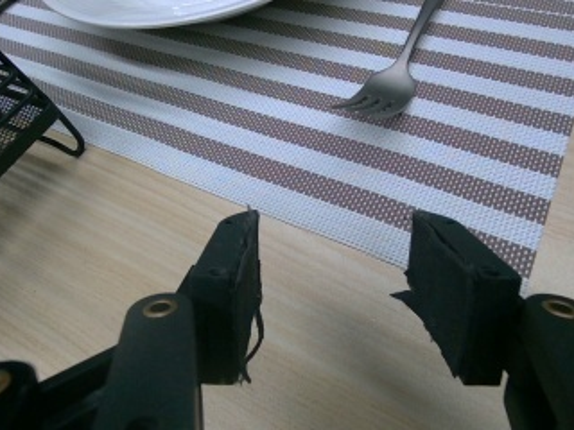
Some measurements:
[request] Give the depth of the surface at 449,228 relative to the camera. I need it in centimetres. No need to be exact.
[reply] Maybe 9 centimetres.
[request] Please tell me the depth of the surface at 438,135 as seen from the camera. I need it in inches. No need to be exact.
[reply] Approximately 7 inches.
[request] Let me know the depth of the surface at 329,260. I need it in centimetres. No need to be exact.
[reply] It's roughly 14 centimetres from the lens.
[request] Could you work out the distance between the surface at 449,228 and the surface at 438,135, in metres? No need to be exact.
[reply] My estimate is 0.09 metres.
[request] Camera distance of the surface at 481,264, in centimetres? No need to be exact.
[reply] The depth is 7 centimetres.
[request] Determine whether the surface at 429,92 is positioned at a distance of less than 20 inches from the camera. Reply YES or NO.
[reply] YES
